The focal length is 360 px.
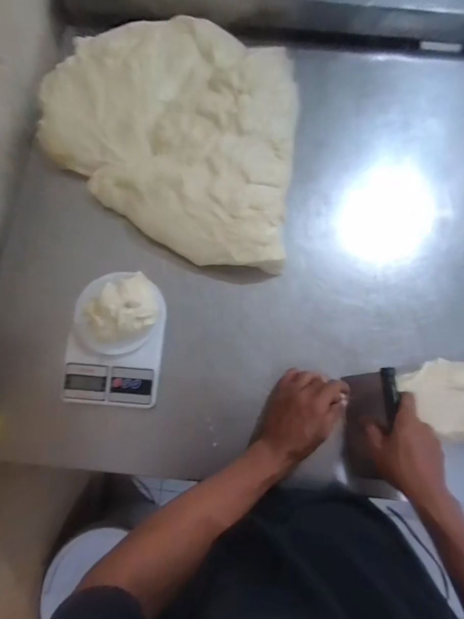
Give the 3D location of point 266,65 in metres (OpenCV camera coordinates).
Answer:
(0.065, -0.455, 0.670)

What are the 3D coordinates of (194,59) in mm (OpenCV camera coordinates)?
(-72, -476, 686)

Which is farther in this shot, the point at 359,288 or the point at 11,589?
the point at 11,589

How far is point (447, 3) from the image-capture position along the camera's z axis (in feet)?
2.359

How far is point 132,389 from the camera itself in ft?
1.882

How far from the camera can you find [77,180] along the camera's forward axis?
0.667 m

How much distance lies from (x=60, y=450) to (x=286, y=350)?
0.411 meters

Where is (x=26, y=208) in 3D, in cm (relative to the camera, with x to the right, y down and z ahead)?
(-36.5, -18.0, 64.0)

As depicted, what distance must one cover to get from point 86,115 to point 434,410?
77.8 centimetres

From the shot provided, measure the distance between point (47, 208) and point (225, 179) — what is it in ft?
1.070

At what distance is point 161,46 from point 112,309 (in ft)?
1.725

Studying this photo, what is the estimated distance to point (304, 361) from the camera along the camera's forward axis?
61.5cm

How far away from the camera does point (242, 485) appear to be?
1.507 feet

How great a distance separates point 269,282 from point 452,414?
350 millimetres

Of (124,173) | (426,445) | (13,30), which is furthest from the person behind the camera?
(13,30)

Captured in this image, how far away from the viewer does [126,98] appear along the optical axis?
0.664 m

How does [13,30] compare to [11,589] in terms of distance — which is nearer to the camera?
[13,30]

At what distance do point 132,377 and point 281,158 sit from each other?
454 millimetres

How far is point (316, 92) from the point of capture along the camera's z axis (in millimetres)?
747

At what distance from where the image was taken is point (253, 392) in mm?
598

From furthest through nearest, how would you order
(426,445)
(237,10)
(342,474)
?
(237,10), (342,474), (426,445)

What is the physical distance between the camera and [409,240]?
666 millimetres
